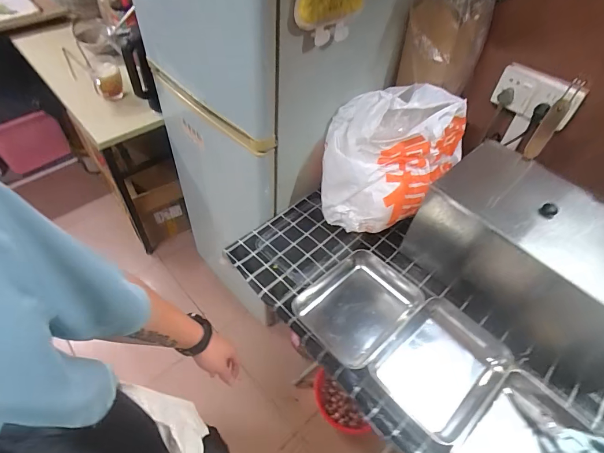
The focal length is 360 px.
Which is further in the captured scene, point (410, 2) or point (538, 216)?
point (410, 2)

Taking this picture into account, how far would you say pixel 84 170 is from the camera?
2175mm

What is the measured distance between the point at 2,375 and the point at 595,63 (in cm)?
106.8

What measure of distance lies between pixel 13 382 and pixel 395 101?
34.44 inches

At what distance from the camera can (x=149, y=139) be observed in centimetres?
148.4

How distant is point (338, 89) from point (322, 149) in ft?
0.867

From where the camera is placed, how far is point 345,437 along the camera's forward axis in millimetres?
1234

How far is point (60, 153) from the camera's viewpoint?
6.897 feet

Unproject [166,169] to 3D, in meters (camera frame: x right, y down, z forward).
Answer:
(-0.613, -0.257, 1.580)

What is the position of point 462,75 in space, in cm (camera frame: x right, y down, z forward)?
(39.6, -37.4, 90.9)

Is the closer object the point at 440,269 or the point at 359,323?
the point at 359,323

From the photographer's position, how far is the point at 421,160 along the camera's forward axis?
2.849 feet

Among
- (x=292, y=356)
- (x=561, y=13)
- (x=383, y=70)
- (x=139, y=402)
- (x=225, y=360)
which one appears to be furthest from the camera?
(x=292, y=356)

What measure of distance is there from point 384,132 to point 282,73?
0.369 metres

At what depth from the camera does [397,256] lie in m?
0.941

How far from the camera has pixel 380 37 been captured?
91.3cm

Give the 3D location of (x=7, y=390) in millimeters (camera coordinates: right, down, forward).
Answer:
(-172, 96, 199)

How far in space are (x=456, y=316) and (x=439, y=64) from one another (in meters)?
0.584

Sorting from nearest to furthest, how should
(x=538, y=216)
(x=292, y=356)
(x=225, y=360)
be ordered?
(x=225, y=360) < (x=538, y=216) < (x=292, y=356)

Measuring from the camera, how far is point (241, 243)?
36.75 inches

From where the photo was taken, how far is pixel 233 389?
4.570 feet

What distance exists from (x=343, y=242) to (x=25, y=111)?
2019 millimetres

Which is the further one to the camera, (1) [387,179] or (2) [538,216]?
(1) [387,179]
